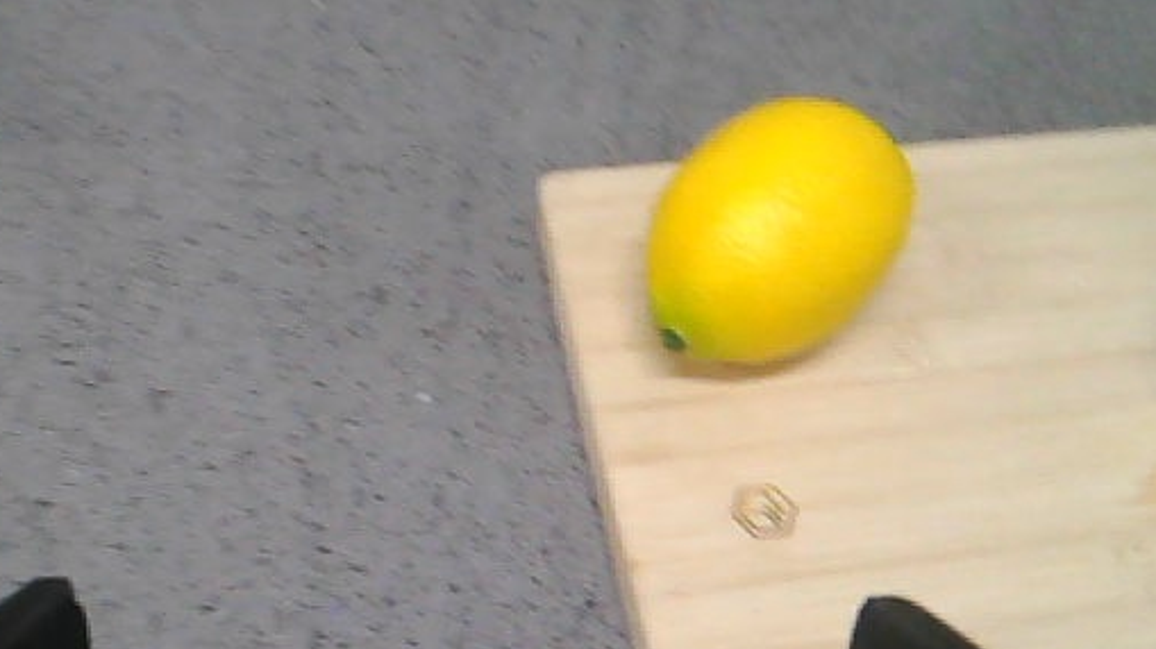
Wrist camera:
**Hey, can you tell me if the lemon is narrower than 5 cm?**
Nope

**right or left: where does the wooden board seen at 977,452 have to go to get to the lemon?**
Left

**Image-space vertical direction of the wooden board seen at 977,452 relative to the lemon: up or down?**
Down

